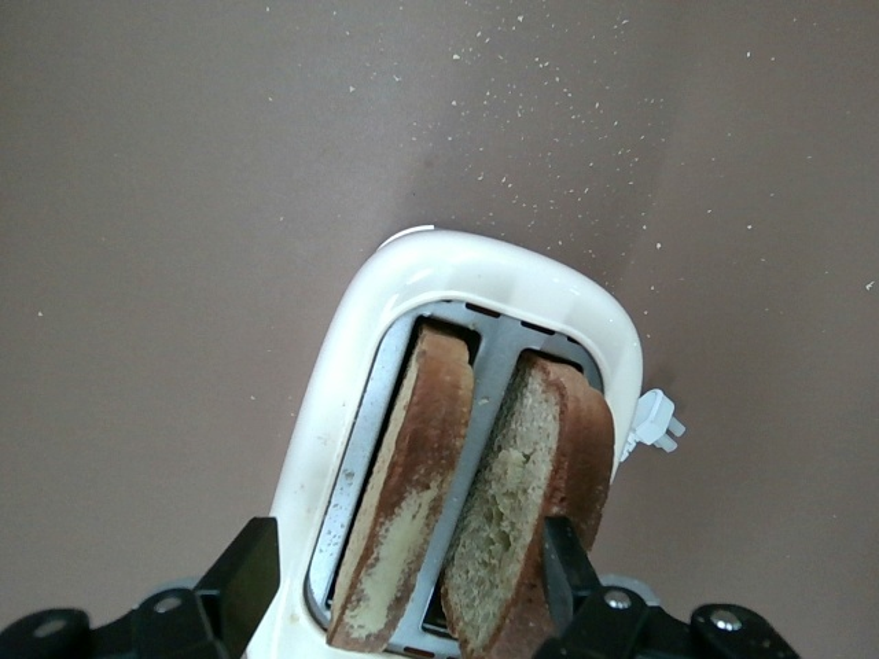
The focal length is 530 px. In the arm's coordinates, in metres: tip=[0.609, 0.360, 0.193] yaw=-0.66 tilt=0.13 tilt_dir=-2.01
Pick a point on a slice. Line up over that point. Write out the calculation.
Slice: at (547, 460)
Spot straight below the gripper: (411, 536)
Error right in the image ~ 0.040 m
Error up in the image ~ 0.025 m
Image right, in the arm's axes = (cos(yaw), sin(yaw)) = (cos(-0.66), sin(-0.66)) = (0.790, -0.613)
Image up, in the arm's axes = (-sin(yaw), cos(yaw)) = (0.613, 0.790)
Move = error right * image right + error up * image up = 0.040 * (0.790, -0.613) + 0.025 * (0.613, 0.790) = (0.047, -0.005) m
New position = tip + move = (0.609, 0.360) + (0.047, -0.005) = (0.656, 0.355) m
Distance to move = sqrt(0.047**2 + (-0.005)**2) = 0.047 m
Lined up to begin with (within 0.02 m)? 0.047 >= 0.02, so no
